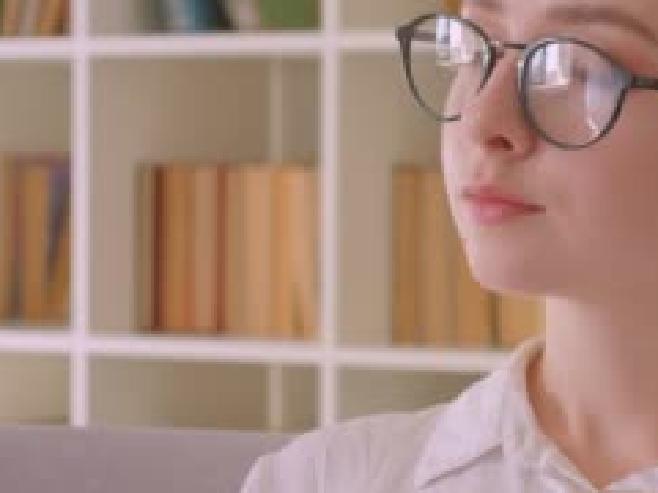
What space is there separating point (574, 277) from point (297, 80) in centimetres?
222

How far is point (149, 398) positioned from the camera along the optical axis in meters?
2.94

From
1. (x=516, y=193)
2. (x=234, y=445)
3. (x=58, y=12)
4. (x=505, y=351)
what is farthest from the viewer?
(x=58, y=12)

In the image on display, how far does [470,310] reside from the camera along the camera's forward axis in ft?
8.75

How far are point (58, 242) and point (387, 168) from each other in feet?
2.34

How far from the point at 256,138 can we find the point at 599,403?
2.16 m

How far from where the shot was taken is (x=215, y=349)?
8.86ft

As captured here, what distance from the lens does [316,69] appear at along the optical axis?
10.5ft

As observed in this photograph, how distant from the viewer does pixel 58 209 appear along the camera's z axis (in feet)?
10.4

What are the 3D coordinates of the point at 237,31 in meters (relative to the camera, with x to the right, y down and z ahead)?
(-0.13, -0.32, 2.84)

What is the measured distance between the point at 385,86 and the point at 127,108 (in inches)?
16.2

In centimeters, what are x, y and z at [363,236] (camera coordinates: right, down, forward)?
(5, -1, 265)

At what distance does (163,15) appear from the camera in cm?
290

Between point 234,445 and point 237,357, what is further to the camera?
point 237,357

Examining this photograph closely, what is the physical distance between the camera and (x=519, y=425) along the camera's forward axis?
3.55 feet

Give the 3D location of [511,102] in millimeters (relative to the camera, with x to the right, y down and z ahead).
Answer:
(94, -74, 982)

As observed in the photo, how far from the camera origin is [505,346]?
2.63 metres

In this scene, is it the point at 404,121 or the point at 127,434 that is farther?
the point at 404,121

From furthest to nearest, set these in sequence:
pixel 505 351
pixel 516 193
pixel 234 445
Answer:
pixel 505 351, pixel 234 445, pixel 516 193

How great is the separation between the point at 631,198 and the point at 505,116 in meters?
0.08

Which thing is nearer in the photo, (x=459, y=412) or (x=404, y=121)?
(x=459, y=412)

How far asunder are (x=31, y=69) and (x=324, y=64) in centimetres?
78

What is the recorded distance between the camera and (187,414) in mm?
3039
